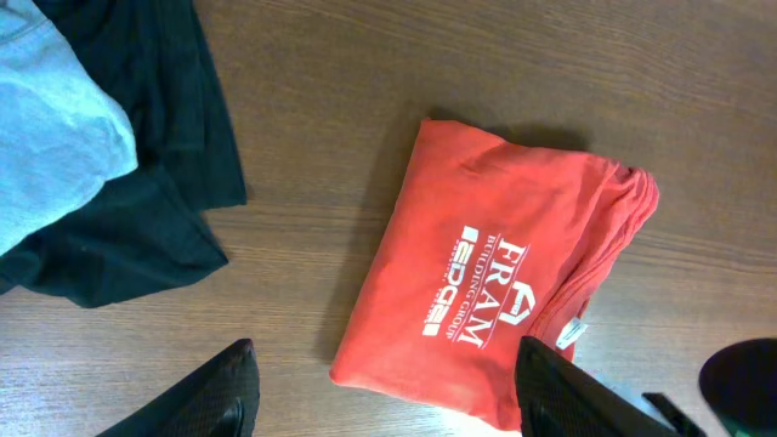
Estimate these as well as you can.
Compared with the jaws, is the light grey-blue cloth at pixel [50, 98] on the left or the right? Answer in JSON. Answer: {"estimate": "left"}
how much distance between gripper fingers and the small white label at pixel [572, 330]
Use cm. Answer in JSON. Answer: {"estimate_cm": 32.3}
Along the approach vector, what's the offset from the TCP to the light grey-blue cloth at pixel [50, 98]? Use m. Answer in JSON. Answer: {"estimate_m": 0.131}
